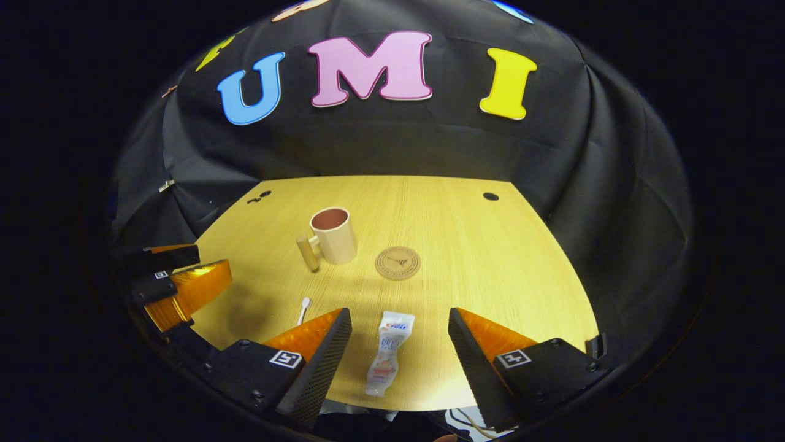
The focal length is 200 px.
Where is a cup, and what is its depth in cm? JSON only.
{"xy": [331, 221], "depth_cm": 37.7}
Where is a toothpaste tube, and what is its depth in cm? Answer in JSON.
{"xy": [396, 324], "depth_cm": 25.8}
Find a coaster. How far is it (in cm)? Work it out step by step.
Pixel: (396, 259)
Edge pixels: (375, 263), (420, 263)
Apparent size = 420 - 375 = 45 px
True size: about 8.5 cm
Depth = focal length * true size / apparent size = 200 * 8.5 / 45 = 37.8 cm
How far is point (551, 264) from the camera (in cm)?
32.6
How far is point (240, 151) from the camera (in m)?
0.605
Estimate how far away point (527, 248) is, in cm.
37.4
